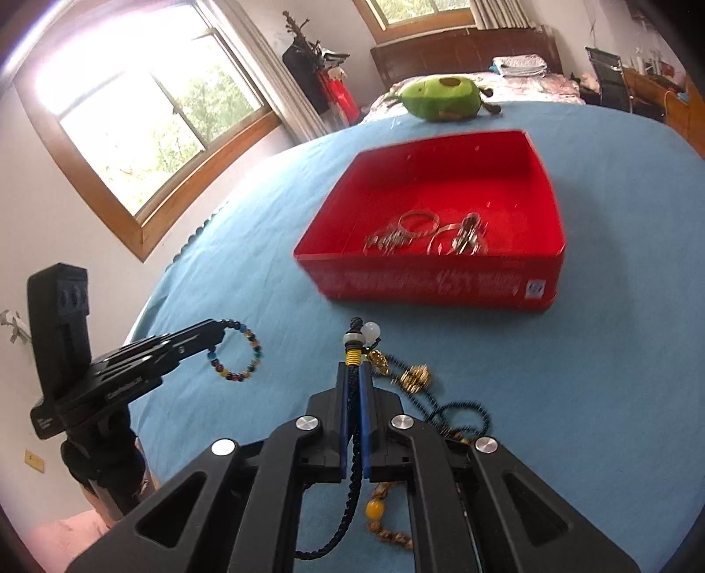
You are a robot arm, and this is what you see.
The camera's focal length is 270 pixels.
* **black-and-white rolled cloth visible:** 0
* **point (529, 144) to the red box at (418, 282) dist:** 23 centimetres
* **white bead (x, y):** (370, 329)
